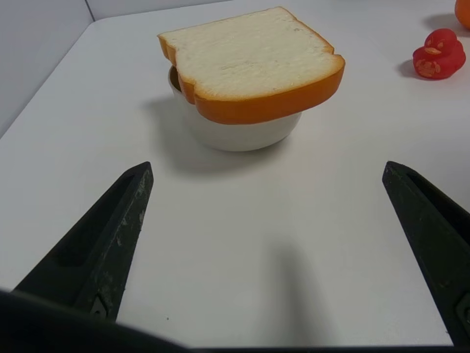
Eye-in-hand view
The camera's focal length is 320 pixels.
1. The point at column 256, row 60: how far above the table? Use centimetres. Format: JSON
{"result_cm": 7.9}
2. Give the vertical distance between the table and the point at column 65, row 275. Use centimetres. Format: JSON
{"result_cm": 11.8}
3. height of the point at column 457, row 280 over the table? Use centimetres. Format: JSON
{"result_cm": 9.7}
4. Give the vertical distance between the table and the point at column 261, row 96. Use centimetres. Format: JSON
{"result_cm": 8.0}
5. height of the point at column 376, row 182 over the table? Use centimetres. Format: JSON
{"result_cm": 0.0}
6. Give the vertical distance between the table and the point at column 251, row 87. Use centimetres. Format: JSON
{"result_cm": 8.0}
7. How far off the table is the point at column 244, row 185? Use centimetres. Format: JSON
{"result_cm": 0.0}
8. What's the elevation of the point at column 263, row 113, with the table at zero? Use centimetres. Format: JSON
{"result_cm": 6.9}
